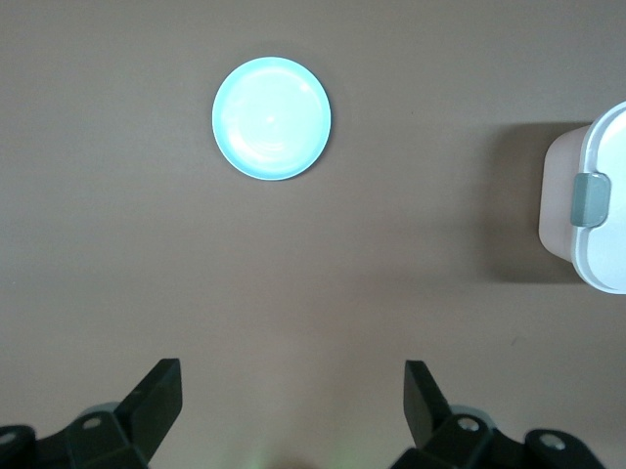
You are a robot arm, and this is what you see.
Operator: How far does the camera sit from pixel [348, 163]?
Robot: 60.9 cm
Operator: how far between pixel [382, 104] and pixel [348, 163]
Robot: 10.6 cm
Operator: How far is it from pixel [583, 33] over to pixel [184, 116]?
Robot: 62.4 cm
Operator: How far are pixel [75, 315] and pixel [200, 342] from each other?
Robot: 22.9 cm
Operator: Say the depth of pixel [583, 33].
Robot: 56.2 cm
Operator: Along the viewing direction, how far away is pixel [382, 104]?
Robot: 59.2 cm
Operator: Determine whether pixel [370, 155] is positioned at a distance of less than 140 cm from the camera. Write 1 for yes and 0 for no.
Robot: 1
